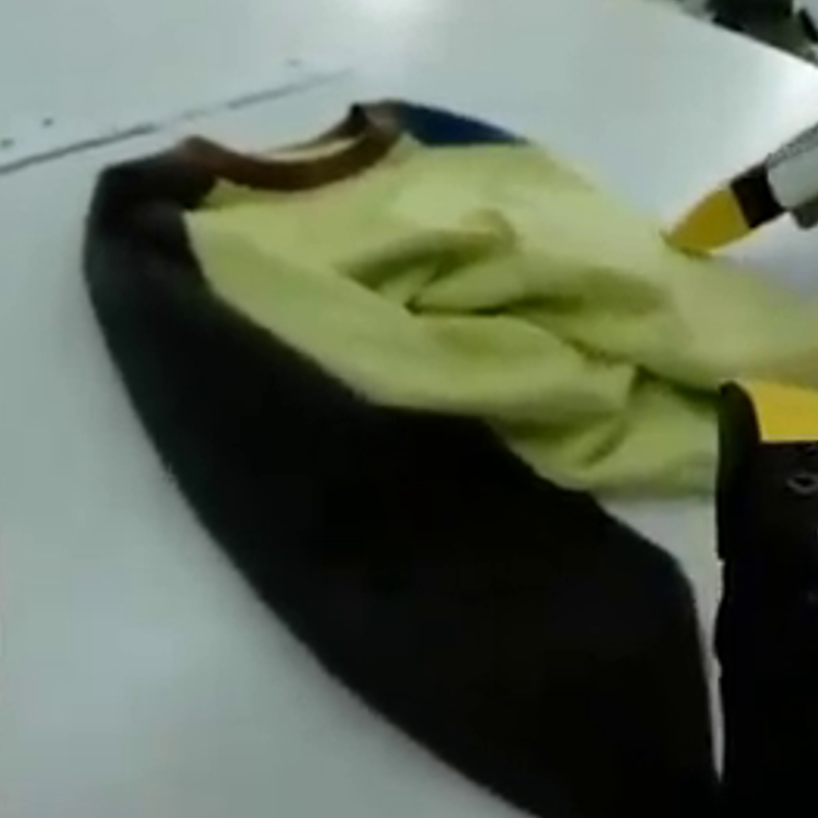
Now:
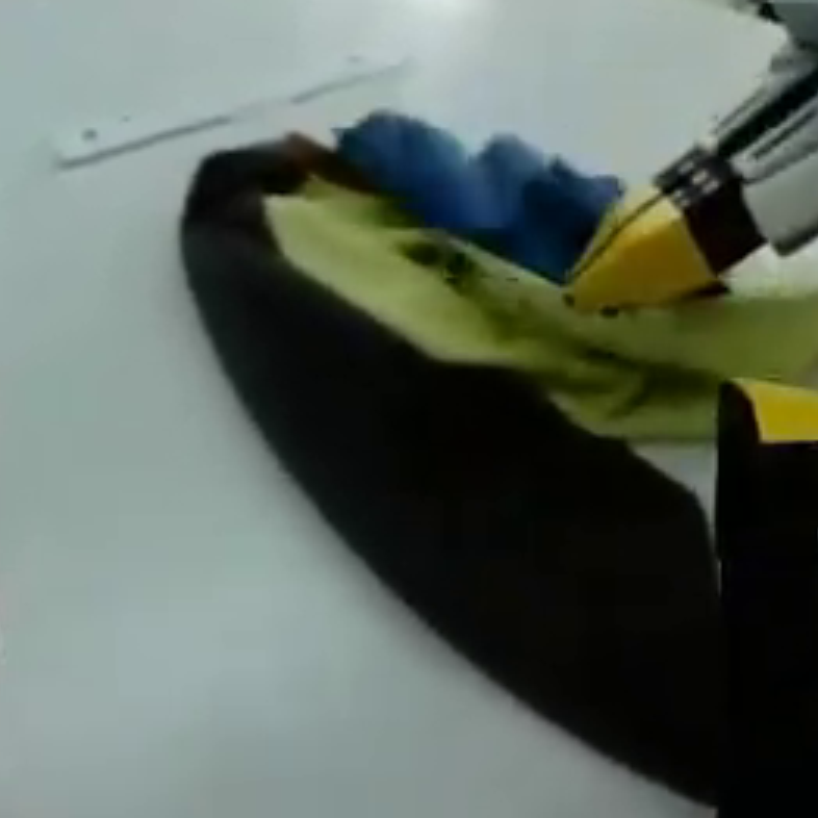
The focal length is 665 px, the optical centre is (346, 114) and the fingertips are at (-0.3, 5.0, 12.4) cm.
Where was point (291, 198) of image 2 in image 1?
[211, 214]
